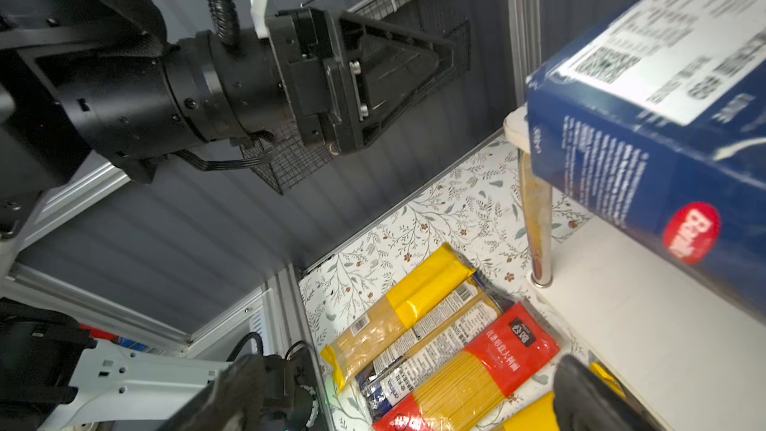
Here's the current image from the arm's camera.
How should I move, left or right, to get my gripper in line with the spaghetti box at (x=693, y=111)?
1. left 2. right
2
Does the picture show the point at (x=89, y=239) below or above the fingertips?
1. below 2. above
2
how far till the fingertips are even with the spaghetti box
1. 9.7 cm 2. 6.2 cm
2
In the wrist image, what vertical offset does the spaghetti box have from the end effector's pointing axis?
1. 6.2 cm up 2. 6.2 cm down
1
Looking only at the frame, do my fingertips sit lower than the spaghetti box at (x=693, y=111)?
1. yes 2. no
1
